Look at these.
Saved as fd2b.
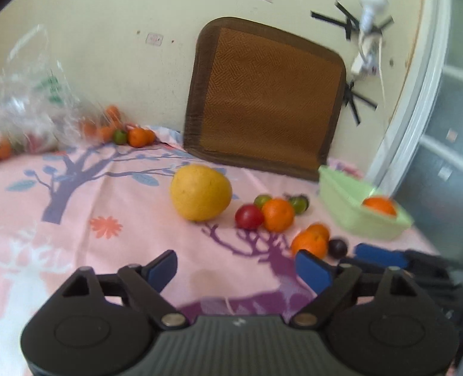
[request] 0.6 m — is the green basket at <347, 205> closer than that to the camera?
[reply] yes
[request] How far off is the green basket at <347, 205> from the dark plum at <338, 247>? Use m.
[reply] 0.094 m
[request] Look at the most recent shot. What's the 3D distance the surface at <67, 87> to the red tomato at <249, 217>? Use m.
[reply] 0.366 m
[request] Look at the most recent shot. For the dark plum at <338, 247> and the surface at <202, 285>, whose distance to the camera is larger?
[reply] the dark plum at <338, 247>
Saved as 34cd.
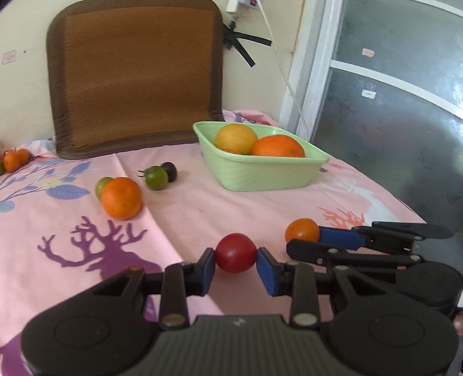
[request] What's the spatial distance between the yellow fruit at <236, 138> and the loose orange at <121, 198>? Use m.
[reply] 0.181 m
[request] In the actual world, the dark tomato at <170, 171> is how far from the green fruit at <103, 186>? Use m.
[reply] 0.091 m
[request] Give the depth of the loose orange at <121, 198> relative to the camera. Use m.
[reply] 0.184 m
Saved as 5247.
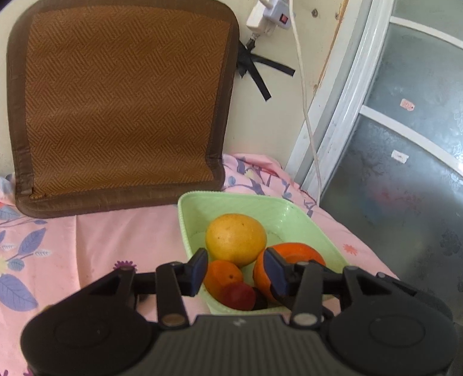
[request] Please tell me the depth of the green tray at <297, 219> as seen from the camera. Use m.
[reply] 0.304 m
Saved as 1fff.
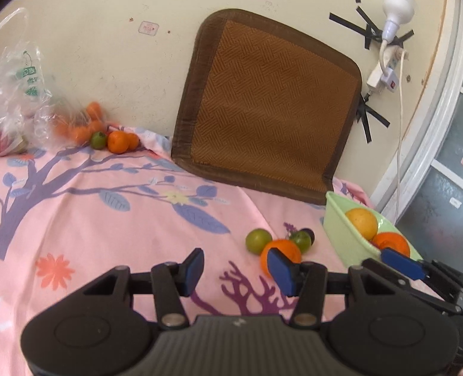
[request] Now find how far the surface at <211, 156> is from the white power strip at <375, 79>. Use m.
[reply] 0.431 m
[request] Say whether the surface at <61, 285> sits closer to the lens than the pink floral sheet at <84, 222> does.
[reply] yes
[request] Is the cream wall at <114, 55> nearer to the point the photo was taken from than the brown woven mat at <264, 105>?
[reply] yes
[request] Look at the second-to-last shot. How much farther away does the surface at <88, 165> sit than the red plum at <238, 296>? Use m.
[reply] 0.150 m
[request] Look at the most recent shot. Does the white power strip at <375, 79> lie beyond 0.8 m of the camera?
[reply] no
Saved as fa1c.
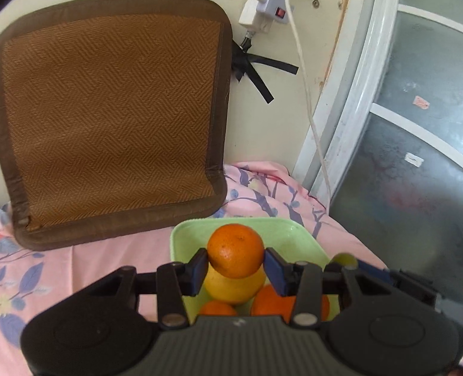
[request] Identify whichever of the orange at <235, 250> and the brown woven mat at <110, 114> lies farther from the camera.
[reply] the brown woven mat
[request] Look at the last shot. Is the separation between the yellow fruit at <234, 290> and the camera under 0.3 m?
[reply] yes
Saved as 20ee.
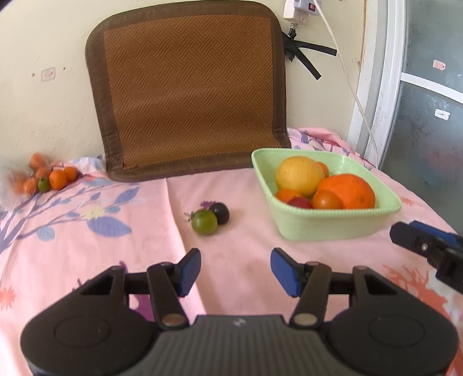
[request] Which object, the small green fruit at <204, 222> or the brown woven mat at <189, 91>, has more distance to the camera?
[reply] the brown woven mat
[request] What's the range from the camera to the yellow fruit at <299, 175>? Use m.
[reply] 0.259 m
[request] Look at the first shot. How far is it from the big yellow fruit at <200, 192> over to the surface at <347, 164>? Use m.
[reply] 0.578 m
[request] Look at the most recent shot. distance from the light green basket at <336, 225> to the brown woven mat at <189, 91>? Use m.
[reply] 0.342 m
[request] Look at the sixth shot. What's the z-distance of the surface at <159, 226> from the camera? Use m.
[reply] 0.247 m
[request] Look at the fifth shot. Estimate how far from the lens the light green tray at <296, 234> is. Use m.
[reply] 0.282 m
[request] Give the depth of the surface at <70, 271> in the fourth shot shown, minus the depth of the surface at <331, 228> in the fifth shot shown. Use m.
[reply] -0.256 m
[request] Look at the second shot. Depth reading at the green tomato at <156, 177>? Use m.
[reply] 0.248 m
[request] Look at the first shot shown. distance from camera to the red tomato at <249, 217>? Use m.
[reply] 0.240 m
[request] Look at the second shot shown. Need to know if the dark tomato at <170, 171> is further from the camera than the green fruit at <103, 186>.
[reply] yes
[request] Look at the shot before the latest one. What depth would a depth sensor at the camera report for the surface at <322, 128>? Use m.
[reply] 0.501 m
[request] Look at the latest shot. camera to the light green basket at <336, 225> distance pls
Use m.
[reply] 0.208 m
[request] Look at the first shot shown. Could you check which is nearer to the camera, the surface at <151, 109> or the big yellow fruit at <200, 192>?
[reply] the big yellow fruit at <200, 192>
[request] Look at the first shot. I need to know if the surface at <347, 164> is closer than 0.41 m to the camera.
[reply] no
